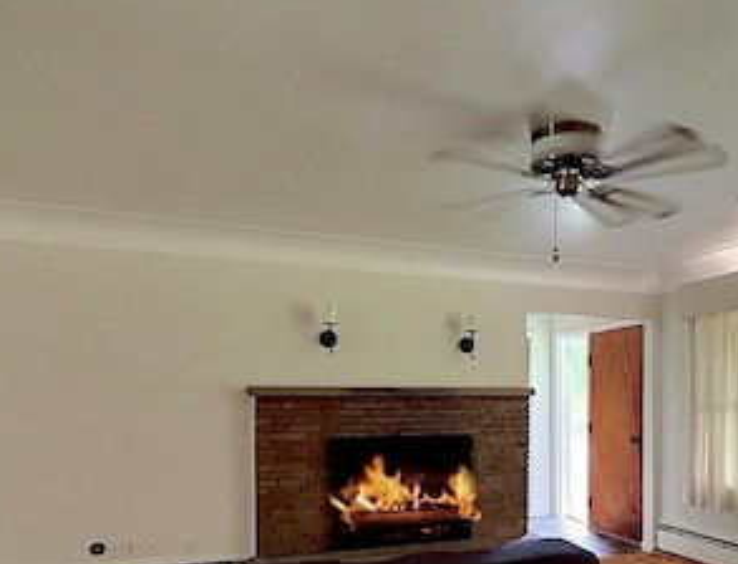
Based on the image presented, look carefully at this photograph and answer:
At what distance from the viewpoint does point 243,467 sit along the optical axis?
495 cm

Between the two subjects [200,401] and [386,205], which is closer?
[386,205]

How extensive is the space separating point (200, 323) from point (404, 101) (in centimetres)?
282

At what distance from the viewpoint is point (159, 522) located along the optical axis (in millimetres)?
4750

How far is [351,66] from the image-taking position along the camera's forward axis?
8.14 ft

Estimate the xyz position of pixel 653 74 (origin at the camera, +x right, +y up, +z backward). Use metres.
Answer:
(0.97, 0.69, -2.32)

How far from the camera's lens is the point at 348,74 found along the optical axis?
2536mm

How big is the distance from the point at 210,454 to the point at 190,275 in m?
1.23

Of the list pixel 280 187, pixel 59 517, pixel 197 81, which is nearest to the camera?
pixel 197 81

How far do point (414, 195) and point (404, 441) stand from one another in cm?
218

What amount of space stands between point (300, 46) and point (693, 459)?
176 inches

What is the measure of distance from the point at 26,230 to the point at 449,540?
3534 millimetres

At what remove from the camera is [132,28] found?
2.39 meters

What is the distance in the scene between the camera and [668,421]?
5.64m

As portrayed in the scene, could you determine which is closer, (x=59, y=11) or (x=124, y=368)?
(x=59, y=11)

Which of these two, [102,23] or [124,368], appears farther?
[124,368]

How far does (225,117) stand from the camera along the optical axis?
3013 mm

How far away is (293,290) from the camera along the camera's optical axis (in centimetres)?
519

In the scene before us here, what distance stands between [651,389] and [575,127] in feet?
13.1

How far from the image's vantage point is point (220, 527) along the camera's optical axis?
15.9ft

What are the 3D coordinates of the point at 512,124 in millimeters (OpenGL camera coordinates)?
(590, 604, -2797)

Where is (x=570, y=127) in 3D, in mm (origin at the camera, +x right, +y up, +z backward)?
(770, 565, -2597)

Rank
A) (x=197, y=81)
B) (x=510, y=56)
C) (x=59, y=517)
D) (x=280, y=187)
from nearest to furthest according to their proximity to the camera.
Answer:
(x=510, y=56) < (x=197, y=81) < (x=280, y=187) < (x=59, y=517)
